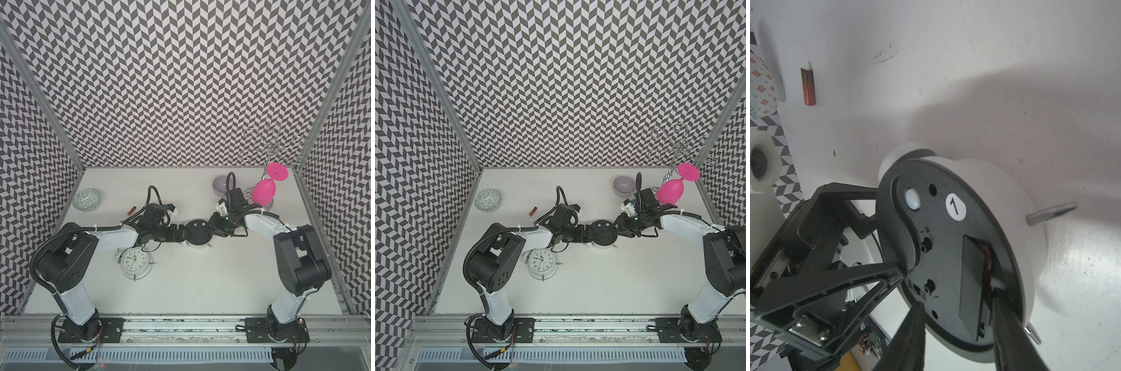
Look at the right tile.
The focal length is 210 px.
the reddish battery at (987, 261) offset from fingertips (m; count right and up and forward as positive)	(0.019, 0.021, 0.008)
